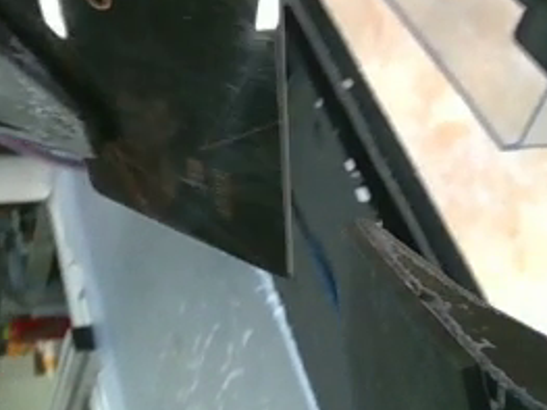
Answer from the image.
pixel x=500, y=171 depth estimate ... 37.3cm
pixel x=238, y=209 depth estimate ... 18.5cm
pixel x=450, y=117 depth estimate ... 39.8cm
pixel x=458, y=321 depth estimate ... 10.4cm
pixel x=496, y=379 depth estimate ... 8.7cm
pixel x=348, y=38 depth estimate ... 47.2cm
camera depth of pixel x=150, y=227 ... 76.0cm
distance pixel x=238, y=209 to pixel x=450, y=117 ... 23.2cm
